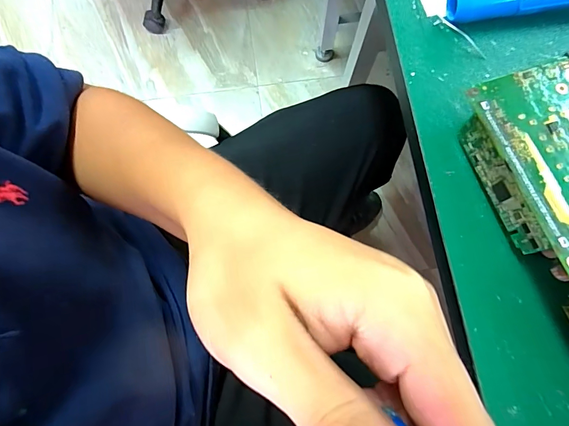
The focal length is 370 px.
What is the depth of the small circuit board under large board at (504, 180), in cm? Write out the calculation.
Opposite edges: (466, 121), (537, 253)
Actual span ~ 9.3 cm
Apparent span = sqrt((537 - 466)**2 + (253 - 121)**2) = 150 px
Distance = focal length * actual span / apparent span = 370 * 9.3 / 150 = 22.9 cm
